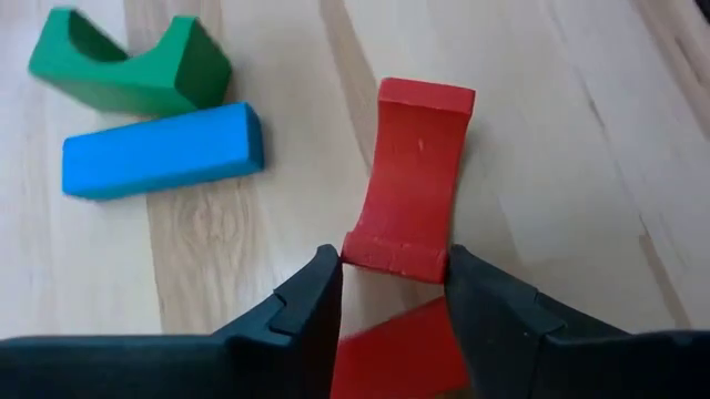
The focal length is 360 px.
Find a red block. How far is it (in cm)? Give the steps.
Location: (395, 244)
Opposite edges: (391, 273), (425, 82)
Size in the image = sqrt((425 - 391)^2 + (273 - 82)^2) = 194 px
Real size: about 6.0 cm
Depth = focal length * real size / size in the image = 360 * 6.0 / 194 = 11.1 cm
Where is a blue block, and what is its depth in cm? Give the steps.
Location: (195, 147)
Opposite edges: (63, 170), (259, 135)
Size in the image = sqrt((259 - 63)^2 + (170 - 135)^2) = 199 px
Real size: about 7.7 cm
Depth = focal length * real size / size in the image = 360 * 7.7 / 199 = 13.9 cm
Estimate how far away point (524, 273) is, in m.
0.124
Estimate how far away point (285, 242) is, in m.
0.136
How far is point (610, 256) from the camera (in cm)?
12.2
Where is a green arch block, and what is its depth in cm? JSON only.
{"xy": [166, 82], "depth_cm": 12.3}
